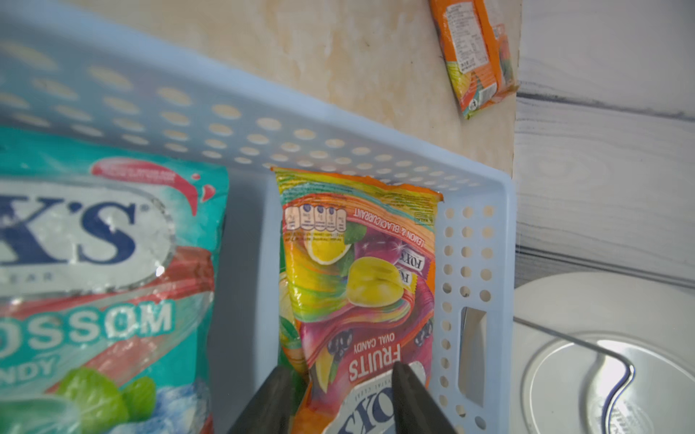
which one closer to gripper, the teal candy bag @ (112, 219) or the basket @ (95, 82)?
the teal candy bag
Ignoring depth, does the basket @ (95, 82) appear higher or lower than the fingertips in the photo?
higher
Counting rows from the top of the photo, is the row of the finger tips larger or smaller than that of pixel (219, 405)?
smaller
